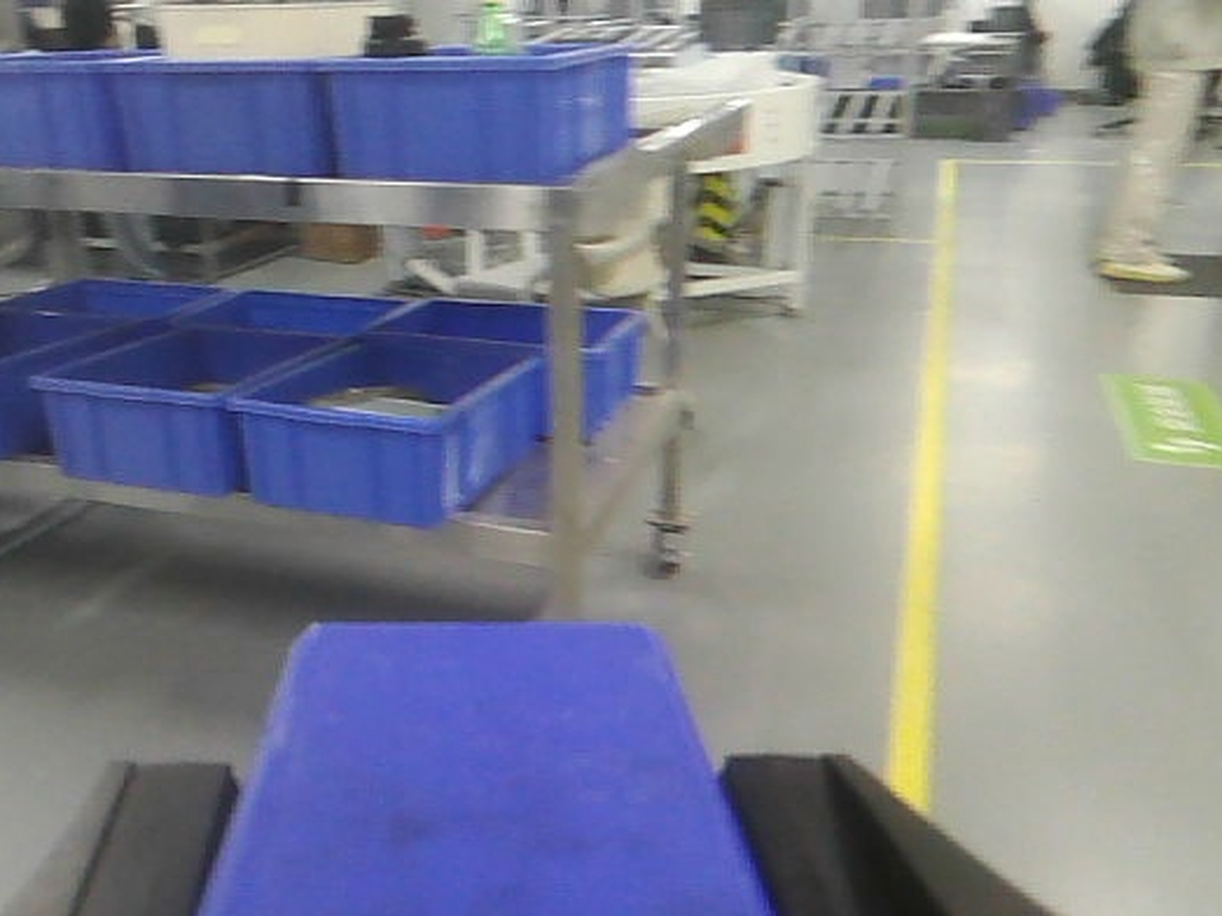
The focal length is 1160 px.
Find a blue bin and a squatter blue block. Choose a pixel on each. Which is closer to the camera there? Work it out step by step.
Blue bin: pixel (330, 461), depth ≈ 163.2 cm
Squatter blue block: pixel (487, 910), depth ≈ 8.4 cm
Compare the depths: 8.4 < 163.2
Closer: squatter blue block
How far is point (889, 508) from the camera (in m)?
2.462
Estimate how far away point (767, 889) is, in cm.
9.2
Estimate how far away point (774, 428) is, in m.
2.920
